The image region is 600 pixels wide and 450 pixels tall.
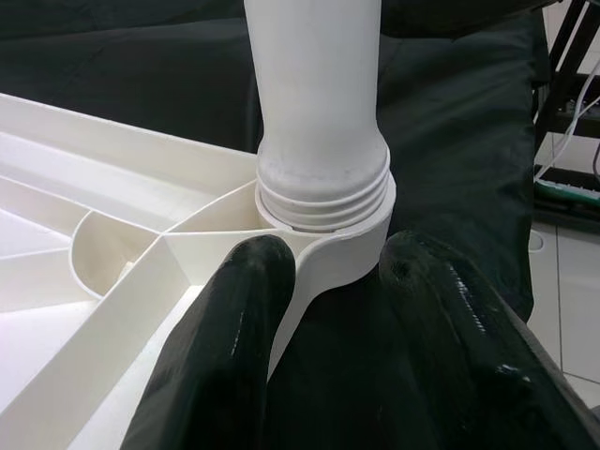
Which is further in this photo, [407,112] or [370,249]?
[407,112]

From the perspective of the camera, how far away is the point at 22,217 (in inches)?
8.47

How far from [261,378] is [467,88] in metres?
0.23

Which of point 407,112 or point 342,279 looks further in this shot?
point 407,112

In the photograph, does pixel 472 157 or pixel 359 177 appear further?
pixel 472 157

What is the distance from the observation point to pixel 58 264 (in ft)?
0.52

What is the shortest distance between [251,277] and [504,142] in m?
0.18

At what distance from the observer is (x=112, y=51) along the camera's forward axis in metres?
0.31

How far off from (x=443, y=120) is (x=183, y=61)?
0.20 metres

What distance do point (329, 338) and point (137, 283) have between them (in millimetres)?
74

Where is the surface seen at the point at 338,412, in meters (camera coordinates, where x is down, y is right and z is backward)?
(0.059, 0.011, -0.120)

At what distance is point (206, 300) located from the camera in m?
0.07

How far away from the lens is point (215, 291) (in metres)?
0.07

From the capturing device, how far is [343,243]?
0.453 feet

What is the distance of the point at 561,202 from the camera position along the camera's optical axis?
1.00m

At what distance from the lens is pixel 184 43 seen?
1.027 ft

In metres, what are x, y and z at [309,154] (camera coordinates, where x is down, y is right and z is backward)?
(-0.023, 0.002, -0.128)

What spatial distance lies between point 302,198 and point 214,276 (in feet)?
0.20

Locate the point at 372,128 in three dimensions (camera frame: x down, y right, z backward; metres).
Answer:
(-0.033, 0.024, -0.133)

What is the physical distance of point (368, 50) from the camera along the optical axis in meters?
0.12

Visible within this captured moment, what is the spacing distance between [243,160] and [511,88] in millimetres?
182
